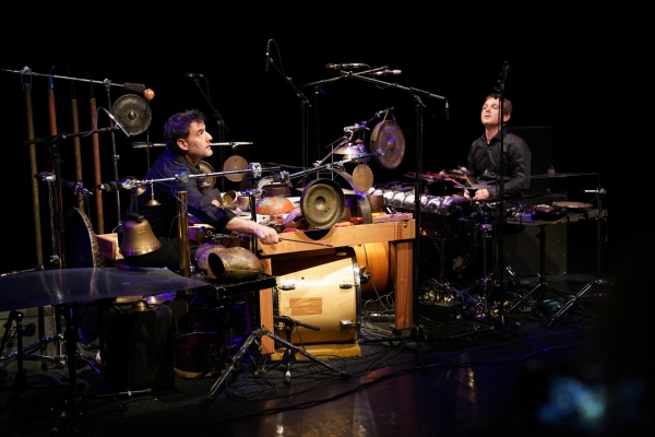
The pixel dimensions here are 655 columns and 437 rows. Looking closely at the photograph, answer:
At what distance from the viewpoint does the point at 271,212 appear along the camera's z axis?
537 cm

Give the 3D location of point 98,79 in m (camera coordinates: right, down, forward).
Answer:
(-2.23, -1.35, 6.87)

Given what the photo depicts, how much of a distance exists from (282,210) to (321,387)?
140cm

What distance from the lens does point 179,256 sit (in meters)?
4.73

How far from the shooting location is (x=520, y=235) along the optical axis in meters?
7.91

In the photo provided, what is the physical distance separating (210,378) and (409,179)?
445cm

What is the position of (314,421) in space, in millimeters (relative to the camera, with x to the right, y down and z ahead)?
(-74, 1187, 4137)

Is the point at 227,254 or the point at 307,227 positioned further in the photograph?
the point at 307,227

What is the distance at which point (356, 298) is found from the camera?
206 inches

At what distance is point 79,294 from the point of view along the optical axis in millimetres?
3322

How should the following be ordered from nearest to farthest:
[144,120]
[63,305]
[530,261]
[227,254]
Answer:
1. [63,305]
2. [227,254]
3. [144,120]
4. [530,261]

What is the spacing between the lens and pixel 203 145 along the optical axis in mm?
5250

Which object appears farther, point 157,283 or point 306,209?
point 306,209

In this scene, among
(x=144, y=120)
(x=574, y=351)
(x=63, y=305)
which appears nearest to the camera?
(x=574, y=351)

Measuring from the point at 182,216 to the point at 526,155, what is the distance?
354 cm

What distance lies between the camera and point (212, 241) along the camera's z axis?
5145 mm

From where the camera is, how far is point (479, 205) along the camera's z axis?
240 inches

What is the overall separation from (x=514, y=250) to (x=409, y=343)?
2.77 metres

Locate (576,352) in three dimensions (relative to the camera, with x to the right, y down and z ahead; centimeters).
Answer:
(51, 27, 143)

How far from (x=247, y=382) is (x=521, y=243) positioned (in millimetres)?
4198

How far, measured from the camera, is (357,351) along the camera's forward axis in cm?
532

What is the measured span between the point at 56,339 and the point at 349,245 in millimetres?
2259

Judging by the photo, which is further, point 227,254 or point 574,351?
point 227,254
